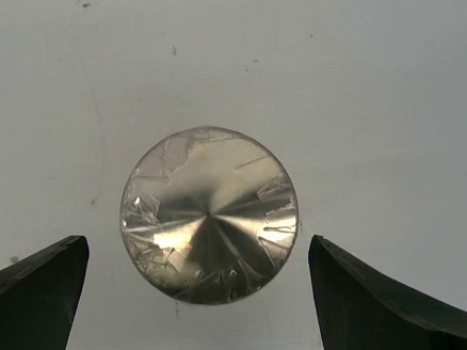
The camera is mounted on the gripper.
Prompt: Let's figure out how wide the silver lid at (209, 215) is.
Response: About 6.8 centimeters

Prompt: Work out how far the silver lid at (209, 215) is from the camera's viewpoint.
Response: About 15.8 centimeters

